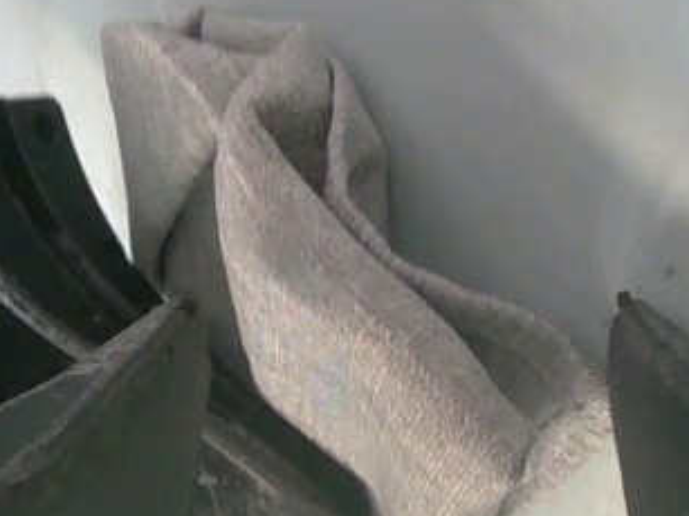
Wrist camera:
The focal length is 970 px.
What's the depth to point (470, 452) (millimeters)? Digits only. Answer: 147
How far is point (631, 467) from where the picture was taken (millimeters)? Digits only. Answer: 131
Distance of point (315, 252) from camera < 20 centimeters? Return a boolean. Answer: True
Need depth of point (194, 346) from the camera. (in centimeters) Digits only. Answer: 14
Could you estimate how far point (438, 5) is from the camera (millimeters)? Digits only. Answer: 166
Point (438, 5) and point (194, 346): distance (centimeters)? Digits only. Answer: 7
